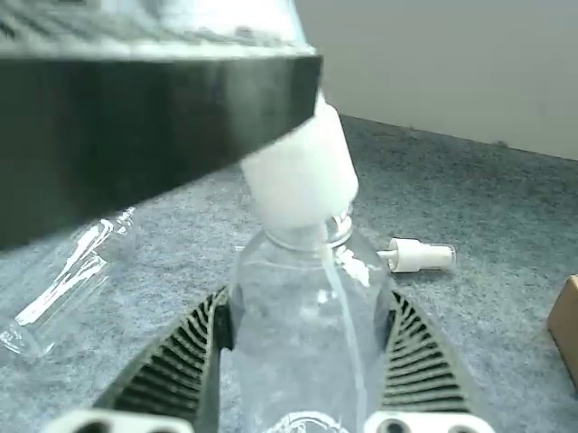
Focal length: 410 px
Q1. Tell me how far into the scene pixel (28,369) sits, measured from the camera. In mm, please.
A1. 222 mm

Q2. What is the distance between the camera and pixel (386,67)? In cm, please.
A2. 43 cm

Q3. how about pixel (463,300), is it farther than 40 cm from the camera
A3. nope

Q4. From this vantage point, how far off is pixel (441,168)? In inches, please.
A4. 15 in

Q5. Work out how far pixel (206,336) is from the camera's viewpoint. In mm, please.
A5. 101 mm

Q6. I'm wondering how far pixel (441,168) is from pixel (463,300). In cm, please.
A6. 16 cm

